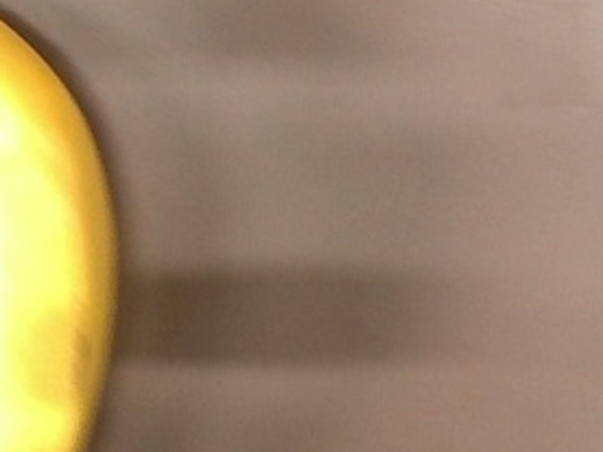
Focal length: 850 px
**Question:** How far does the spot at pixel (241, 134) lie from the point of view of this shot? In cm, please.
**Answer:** 24.5 centimeters

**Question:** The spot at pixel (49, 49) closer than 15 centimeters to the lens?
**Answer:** no

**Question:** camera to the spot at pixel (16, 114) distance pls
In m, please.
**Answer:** 0.218 meters

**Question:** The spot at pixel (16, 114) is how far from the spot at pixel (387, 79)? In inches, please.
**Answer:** 4.0 inches

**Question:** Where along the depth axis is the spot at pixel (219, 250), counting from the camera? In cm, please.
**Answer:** 25.8 centimeters

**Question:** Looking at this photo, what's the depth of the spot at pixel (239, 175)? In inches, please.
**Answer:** 9.8 inches

